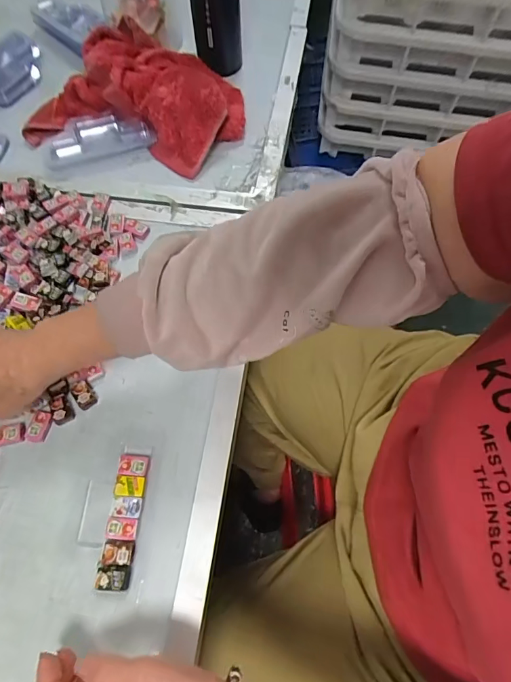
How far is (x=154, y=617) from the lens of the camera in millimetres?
335

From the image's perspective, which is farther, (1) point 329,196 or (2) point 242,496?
(2) point 242,496

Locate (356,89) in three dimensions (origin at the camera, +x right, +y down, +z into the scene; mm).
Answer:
(165, -411, 694)

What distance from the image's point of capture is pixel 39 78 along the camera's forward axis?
60.1 cm

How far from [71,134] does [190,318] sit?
39.2 centimetres

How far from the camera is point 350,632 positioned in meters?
0.387

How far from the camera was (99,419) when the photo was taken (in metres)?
0.410

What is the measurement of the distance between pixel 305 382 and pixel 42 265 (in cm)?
31.3

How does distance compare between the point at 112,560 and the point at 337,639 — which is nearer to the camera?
the point at 112,560

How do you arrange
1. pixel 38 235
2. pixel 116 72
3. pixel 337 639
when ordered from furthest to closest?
pixel 116 72, pixel 38 235, pixel 337 639

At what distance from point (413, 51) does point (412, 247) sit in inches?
22.66

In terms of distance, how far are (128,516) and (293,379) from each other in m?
0.227

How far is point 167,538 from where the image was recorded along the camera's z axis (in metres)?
0.360

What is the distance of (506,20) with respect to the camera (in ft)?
1.899

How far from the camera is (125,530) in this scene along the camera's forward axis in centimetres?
36.1

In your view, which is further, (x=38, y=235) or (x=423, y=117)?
(x=423, y=117)

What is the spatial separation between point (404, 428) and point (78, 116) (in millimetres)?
549

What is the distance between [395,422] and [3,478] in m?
0.367

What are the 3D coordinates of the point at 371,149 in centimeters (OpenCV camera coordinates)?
(21.9, -36.0, 79.9)

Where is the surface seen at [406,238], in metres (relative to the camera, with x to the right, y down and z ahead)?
(0.078, -0.053, 0.219)

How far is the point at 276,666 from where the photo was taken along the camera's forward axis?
391 mm

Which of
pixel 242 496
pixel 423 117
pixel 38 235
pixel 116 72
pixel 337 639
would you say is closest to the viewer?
pixel 337 639

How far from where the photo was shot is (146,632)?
331mm
